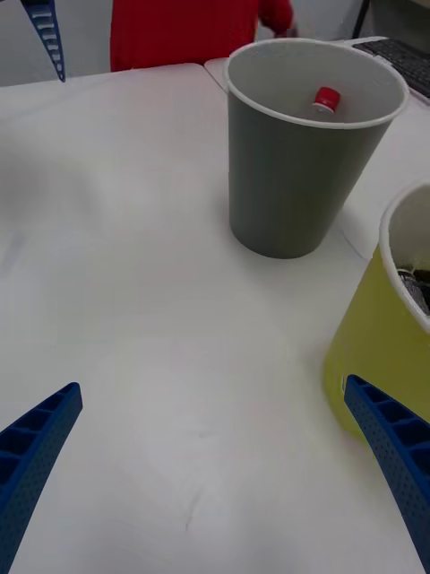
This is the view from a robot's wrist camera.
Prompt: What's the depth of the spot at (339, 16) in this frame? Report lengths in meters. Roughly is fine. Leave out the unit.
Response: 1.86

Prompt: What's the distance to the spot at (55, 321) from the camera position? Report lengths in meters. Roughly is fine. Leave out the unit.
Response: 0.44

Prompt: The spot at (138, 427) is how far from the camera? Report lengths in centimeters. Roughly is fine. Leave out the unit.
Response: 37

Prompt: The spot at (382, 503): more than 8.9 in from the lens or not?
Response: Yes.

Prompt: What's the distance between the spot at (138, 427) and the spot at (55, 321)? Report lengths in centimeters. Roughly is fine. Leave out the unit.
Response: 17

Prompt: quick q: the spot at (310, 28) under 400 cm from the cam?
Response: Yes.

